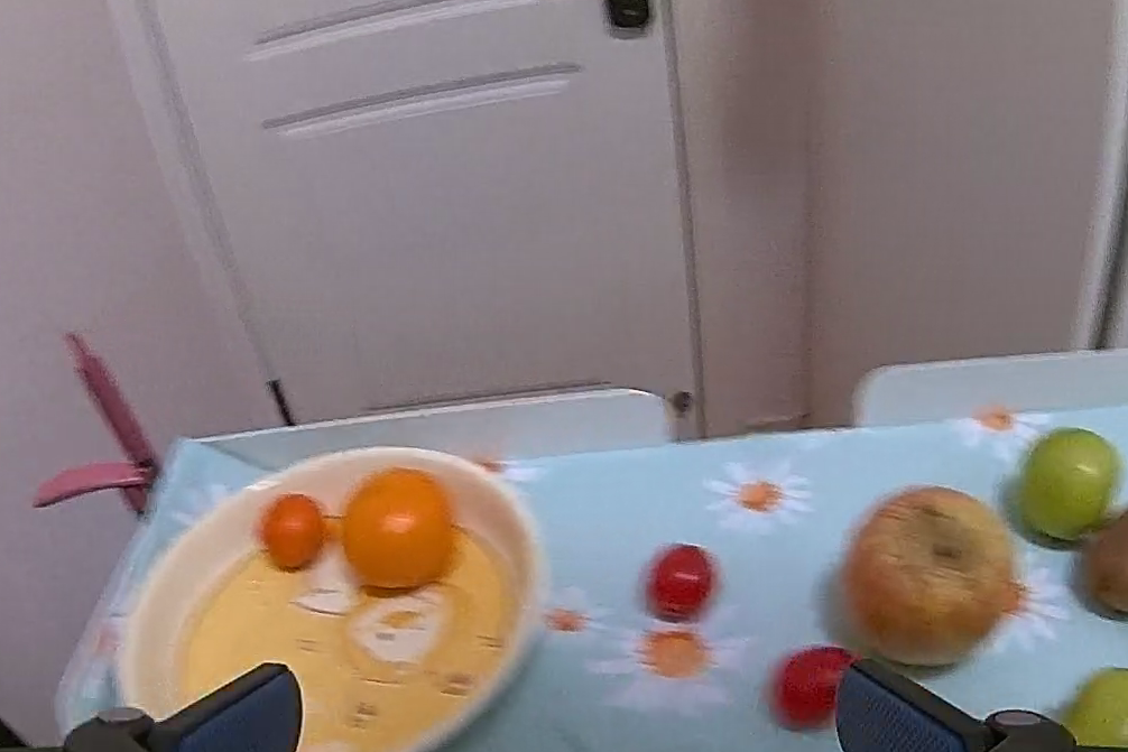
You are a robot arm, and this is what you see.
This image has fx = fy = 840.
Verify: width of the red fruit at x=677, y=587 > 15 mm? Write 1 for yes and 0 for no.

1

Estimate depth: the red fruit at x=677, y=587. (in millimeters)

356 mm

